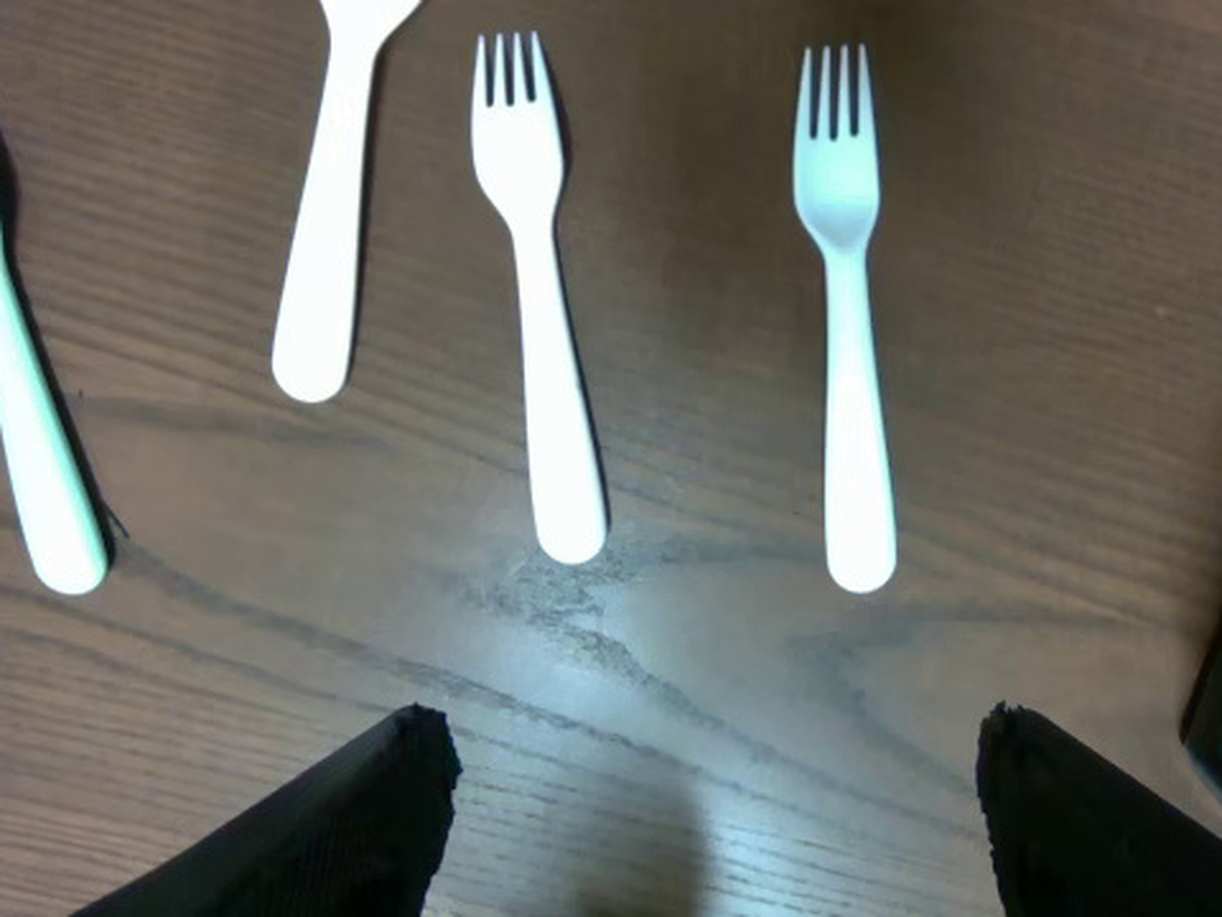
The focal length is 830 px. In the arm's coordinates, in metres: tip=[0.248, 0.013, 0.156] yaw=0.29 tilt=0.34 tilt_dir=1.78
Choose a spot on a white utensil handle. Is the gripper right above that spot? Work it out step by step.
White utensil handle: at (859, 454)
Going straight down, the gripper lands at: (692, 506)
Offset right in the image ≈ 0.052 m
Offset up in the image ≈ 0.017 m
Image right, in the arm's axes = (cos(yaw), sin(yaw)) = (cos(0.29), sin(0.29)) = (0.958, 0.286)
Image up, in the arm's axes = (-sin(yaw), cos(yaw)) = (-0.286, 0.958)
Move = offset right × image right + offset up × image up = 0.052 × (0.958, 0.286) + 0.017 × (-0.286, 0.958) = (0.045, 0.031) m
New position = tip + move = (0.248, 0.013) + (0.045, 0.031) = (0.293, 0.044) m
Length of the move = √(0.045² + 0.031²) = 0.055 m
Lined up (within 0.02 m)? 0.055 ≥ 0.02, so no
